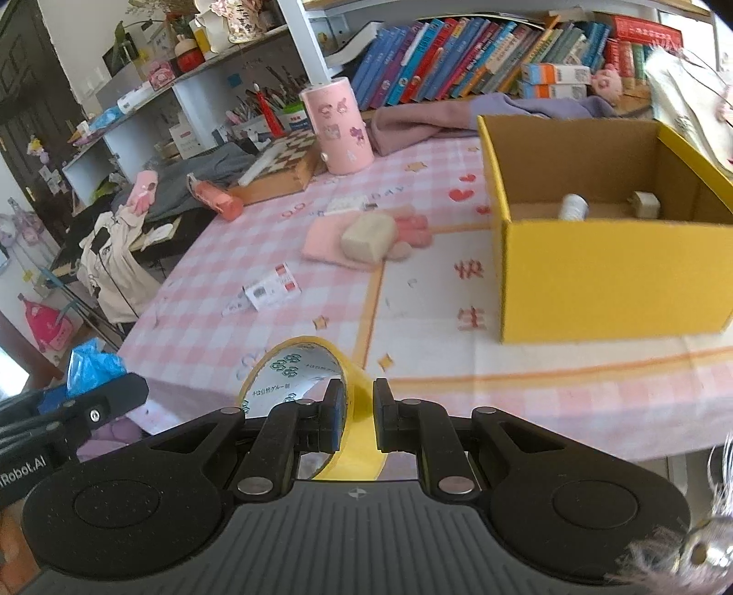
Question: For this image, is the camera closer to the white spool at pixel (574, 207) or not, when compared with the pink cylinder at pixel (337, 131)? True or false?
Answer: True

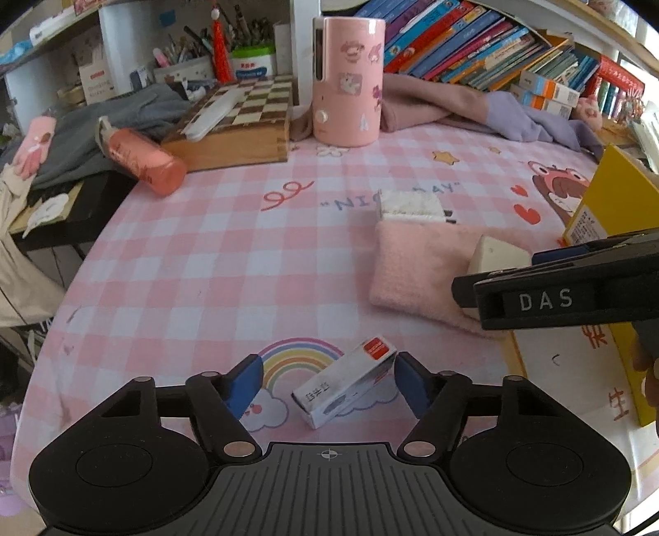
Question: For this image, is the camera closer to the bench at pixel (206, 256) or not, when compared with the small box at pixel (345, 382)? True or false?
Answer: False

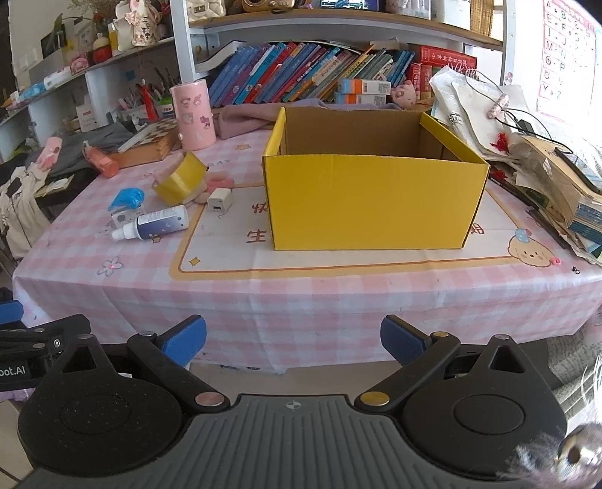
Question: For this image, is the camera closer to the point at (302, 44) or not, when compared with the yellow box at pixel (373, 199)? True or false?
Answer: False

